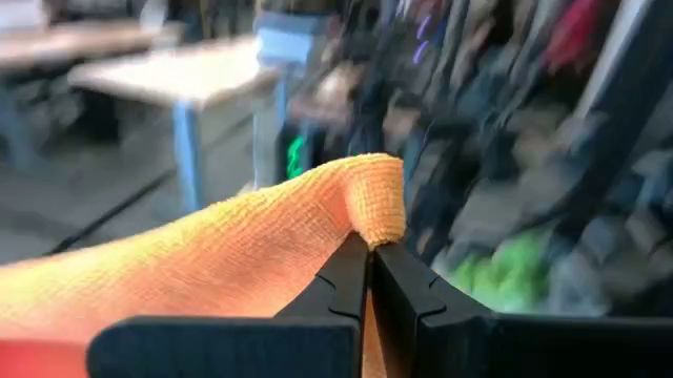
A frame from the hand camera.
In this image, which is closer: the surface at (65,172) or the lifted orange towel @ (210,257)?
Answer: The lifted orange towel @ (210,257)
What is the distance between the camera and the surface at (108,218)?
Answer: 2.16 metres
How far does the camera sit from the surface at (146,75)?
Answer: 1.32 metres
